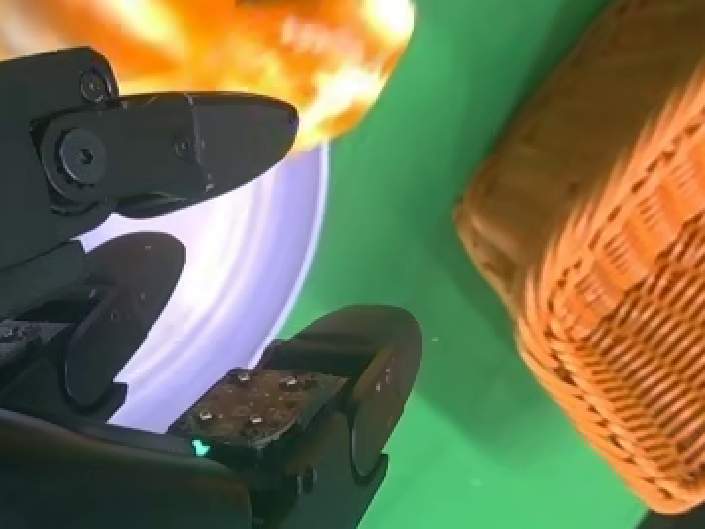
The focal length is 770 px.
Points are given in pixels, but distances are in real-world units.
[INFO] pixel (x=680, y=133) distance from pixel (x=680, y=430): 17.0 cm
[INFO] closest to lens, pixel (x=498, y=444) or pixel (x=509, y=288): Pixel (x=509, y=288)
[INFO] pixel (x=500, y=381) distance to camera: 37.5 cm
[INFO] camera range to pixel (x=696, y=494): 33.7 cm
